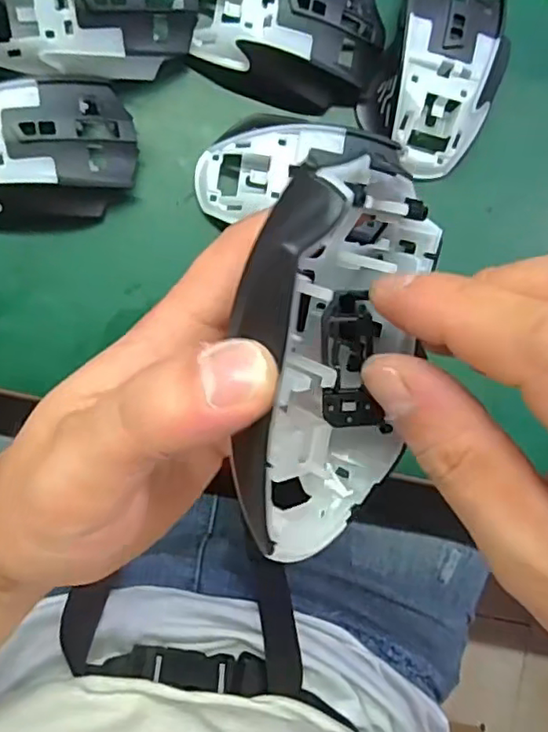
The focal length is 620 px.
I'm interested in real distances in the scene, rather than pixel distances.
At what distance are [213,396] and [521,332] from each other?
7.2cm

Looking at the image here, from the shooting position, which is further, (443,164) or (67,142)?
(443,164)

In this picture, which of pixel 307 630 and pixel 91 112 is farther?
pixel 307 630

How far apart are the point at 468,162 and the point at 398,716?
34.3 centimetres

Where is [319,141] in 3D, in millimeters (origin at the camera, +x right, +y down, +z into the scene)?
(24, -119, 322)

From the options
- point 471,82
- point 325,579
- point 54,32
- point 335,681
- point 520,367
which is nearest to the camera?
point 520,367

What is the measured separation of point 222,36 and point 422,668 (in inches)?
17.04

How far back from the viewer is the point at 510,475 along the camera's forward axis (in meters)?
0.162

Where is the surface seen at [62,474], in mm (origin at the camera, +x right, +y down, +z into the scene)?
(-54, 27, 160)

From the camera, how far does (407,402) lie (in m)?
0.167

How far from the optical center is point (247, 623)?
381 mm

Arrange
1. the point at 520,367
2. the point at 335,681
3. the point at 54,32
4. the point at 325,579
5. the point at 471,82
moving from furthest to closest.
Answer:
the point at 325,579, the point at 335,681, the point at 471,82, the point at 54,32, the point at 520,367

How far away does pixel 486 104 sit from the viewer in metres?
0.340

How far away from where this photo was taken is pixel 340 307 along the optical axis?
19.4 centimetres

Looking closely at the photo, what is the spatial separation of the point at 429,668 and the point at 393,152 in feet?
1.171

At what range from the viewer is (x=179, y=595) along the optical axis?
0.385m

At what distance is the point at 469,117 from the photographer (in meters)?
0.338

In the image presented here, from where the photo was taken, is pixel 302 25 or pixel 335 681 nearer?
pixel 302 25

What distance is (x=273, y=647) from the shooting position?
0.372 m

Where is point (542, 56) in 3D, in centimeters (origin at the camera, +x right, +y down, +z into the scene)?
(15.9, -18.3, 35.6)

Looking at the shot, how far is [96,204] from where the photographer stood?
336 millimetres

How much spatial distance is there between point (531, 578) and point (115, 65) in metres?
0.307

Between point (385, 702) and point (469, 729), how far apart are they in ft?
2.707
